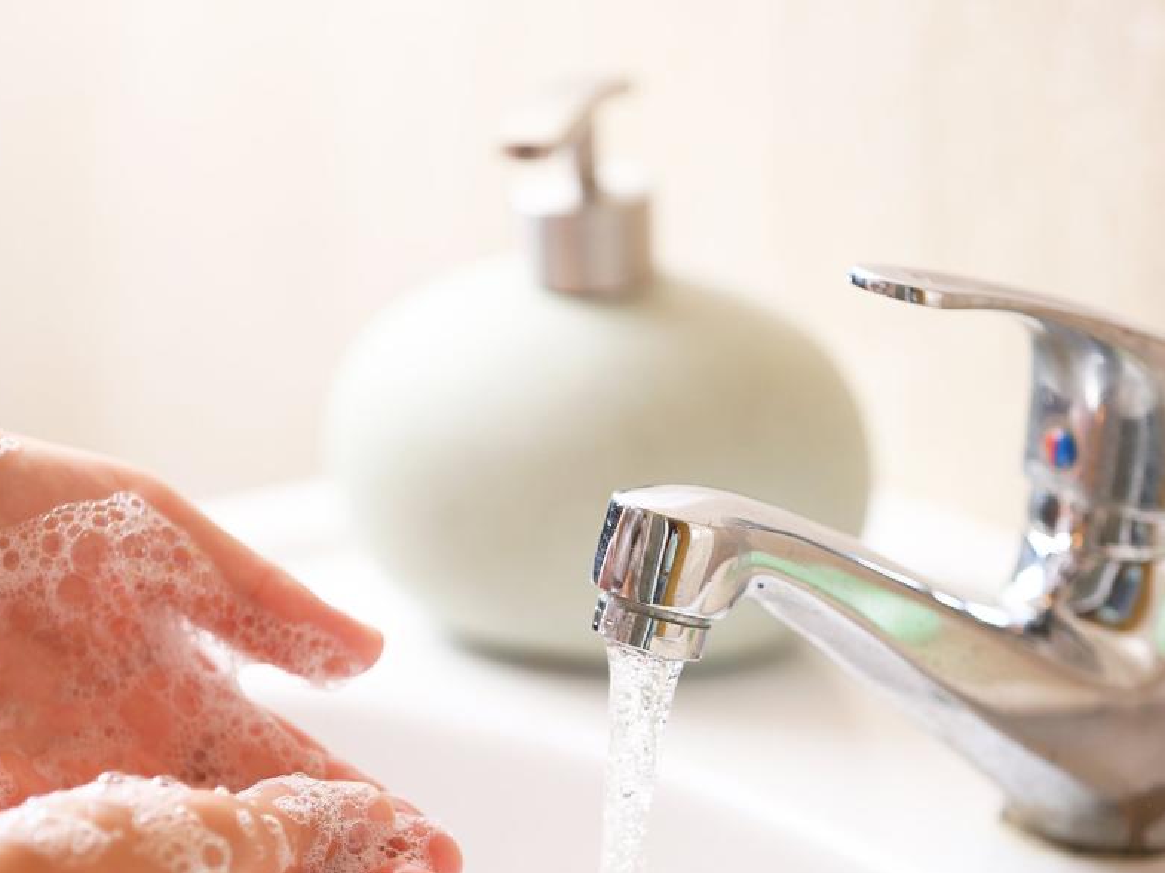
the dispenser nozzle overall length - 0.052 m
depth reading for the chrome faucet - 0.631 m
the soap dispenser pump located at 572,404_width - 0.138 m
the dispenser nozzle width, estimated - 0.031 m
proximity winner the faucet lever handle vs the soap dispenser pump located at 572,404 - the faucet lever handle
